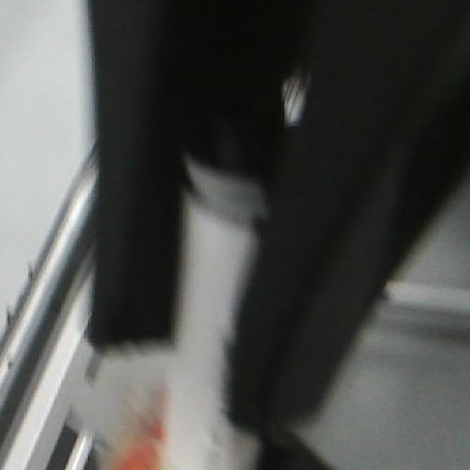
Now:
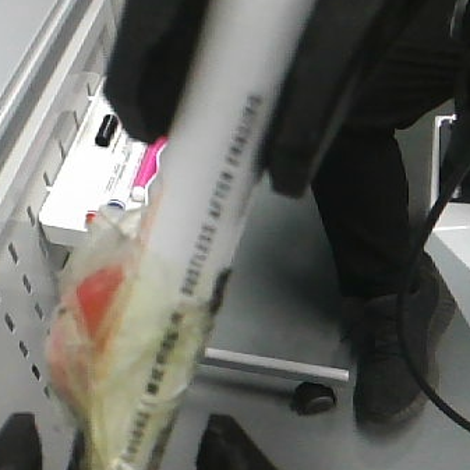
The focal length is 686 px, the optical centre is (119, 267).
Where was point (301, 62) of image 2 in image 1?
moved
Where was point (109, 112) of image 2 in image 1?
hidden
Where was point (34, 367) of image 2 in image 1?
hidden
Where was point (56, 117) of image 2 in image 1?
hidden
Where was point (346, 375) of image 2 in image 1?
out of view
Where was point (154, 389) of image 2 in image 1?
moved
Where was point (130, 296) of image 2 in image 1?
moved
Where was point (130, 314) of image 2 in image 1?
moved
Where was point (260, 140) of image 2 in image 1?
moved
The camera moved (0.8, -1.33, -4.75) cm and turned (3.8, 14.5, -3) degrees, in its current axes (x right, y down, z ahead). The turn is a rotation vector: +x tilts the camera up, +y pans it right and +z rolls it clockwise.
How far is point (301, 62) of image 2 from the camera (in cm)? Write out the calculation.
Match in image 1: it moved, so can't triangulate
Depth ~ 8.3 cm
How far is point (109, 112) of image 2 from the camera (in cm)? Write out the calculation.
Match in image 1: hidden, so can't triangulate
Depth ~ 68.4 cm
